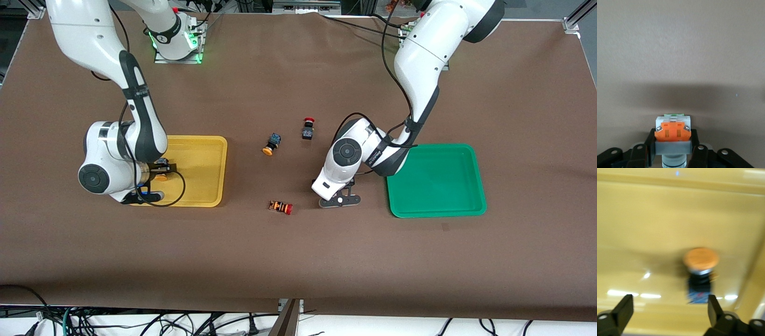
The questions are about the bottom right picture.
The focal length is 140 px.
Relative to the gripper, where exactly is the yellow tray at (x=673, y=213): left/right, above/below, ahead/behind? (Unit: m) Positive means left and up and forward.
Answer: (-0.001, +0.099, +0.019)
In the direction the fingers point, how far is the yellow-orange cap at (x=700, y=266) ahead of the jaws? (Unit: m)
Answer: 0.019
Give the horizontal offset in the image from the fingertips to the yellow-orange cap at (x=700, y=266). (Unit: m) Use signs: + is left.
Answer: -0.035
